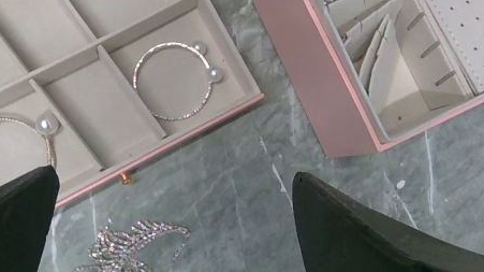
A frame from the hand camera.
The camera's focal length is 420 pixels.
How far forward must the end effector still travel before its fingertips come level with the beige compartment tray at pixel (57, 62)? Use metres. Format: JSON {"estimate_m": 0.131}
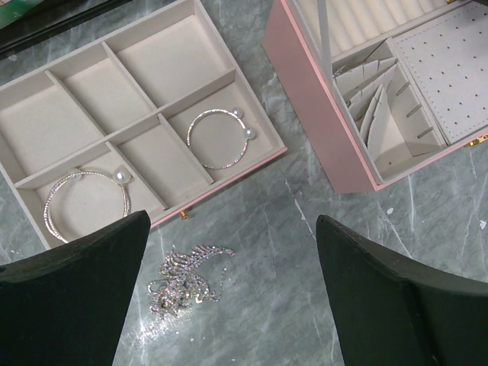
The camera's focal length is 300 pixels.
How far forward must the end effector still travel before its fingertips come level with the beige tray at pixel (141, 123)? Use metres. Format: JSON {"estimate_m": 0.125}
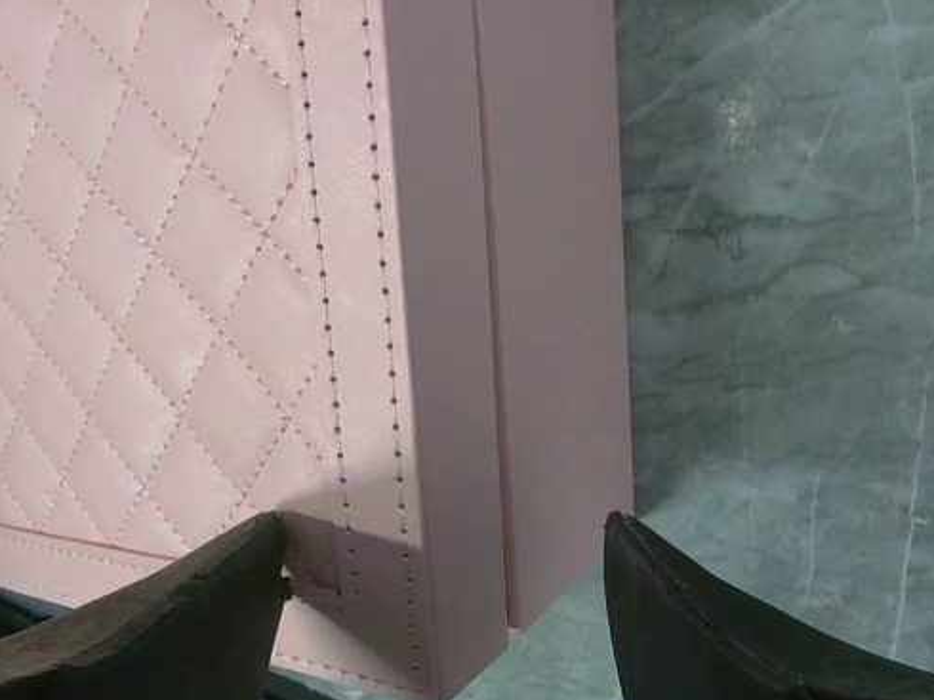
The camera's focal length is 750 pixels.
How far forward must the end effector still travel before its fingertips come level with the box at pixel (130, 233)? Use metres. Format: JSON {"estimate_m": 0.050}
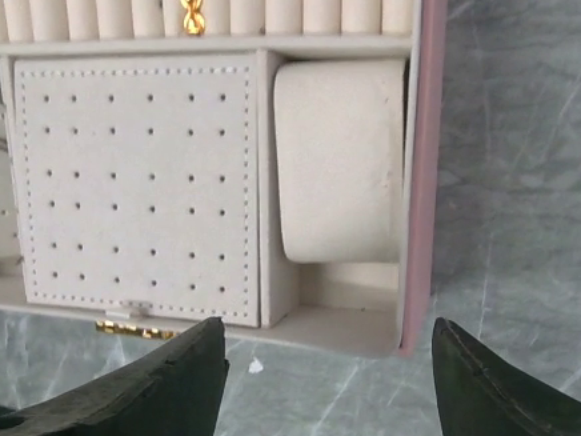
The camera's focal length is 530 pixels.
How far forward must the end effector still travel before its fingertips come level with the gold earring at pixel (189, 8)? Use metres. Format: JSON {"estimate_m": 0.106}
